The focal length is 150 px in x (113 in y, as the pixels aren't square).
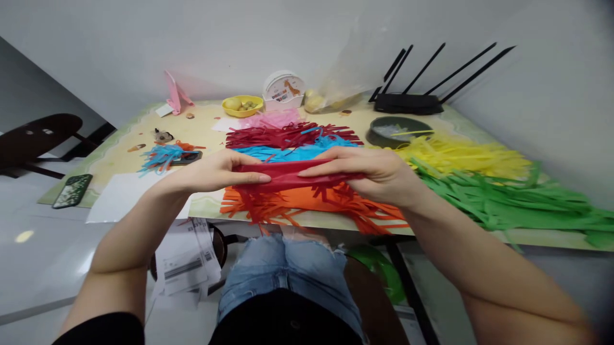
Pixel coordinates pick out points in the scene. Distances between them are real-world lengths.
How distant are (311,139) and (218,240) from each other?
644 millimetres

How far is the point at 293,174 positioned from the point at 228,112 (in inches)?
25.15

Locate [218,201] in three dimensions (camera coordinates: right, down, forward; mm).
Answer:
(-233, 108, 368)

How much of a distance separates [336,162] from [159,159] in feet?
1.762

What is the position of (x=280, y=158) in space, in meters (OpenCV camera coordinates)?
(-0.079, -0.059, 0.484)

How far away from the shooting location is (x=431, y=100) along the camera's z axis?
82.5cm

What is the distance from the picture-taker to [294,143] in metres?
0.557

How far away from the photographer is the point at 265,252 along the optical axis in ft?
1.526

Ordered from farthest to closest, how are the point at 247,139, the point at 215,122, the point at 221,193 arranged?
the point at 215,122 → the point at 247,139 → the point at 221,193

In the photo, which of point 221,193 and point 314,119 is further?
point 314,119

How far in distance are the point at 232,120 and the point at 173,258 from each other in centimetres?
78.5

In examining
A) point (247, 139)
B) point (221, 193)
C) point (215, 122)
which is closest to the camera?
point (221, 193)

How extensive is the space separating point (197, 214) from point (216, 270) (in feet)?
1.187

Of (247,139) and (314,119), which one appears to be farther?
(314,119)

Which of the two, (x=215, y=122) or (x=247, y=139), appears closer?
(x=247, y=139)

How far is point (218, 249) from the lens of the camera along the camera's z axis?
1.712 ft

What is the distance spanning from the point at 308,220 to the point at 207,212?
25.6 centimetres

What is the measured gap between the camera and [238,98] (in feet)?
2.056

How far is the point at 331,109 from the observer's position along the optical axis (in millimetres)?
726

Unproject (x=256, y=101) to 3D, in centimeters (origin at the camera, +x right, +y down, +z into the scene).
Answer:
(-22.2, -44.2, 68.0)

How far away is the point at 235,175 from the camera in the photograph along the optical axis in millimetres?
162

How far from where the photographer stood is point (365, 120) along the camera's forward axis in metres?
0.748

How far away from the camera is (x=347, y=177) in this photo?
0.194 meters
